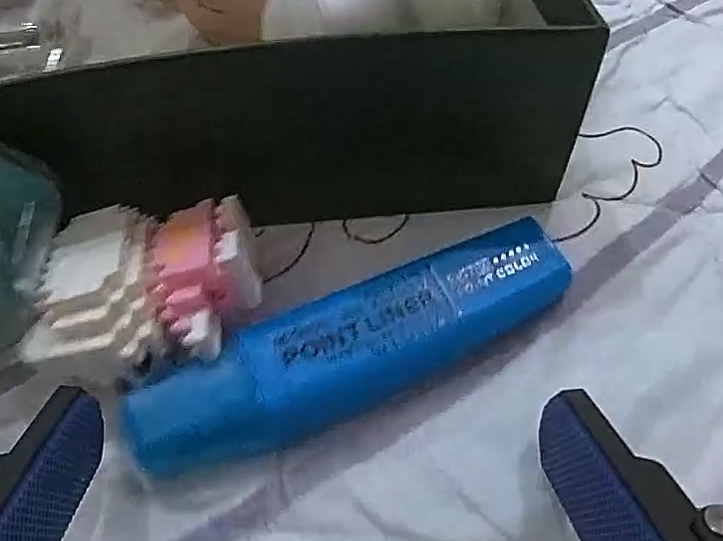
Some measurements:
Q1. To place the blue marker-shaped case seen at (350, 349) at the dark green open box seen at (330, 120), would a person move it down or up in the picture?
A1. up

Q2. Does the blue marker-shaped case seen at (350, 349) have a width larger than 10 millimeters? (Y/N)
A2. Y.

